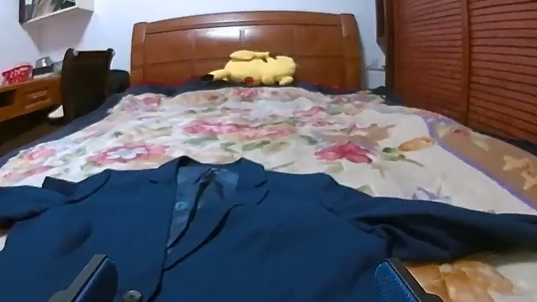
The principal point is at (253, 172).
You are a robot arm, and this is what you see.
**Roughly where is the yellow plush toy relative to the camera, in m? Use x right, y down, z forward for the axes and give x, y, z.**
(0.040, -0.547, 1.668)

